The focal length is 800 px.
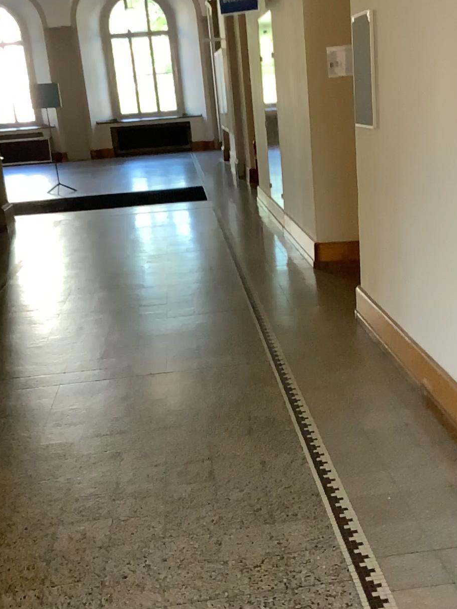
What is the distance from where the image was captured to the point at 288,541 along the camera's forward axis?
277 centimetres

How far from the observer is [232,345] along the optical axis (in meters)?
4.97

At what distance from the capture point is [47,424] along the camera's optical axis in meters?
4.00

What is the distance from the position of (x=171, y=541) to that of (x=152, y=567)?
17 cm

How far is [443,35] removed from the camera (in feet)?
10.5

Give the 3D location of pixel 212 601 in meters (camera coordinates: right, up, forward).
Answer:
(-0.05, -0.93, 2.47)

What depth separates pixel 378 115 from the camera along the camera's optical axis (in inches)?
173

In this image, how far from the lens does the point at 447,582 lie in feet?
7.95

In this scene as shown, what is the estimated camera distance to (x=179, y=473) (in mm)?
3363

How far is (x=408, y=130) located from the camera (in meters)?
3.86

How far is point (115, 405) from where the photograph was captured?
4.17 meters

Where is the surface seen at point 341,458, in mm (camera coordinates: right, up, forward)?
(477, -651, 3353)

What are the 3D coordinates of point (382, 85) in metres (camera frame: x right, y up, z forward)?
(0.81, 1.14, 4.22)
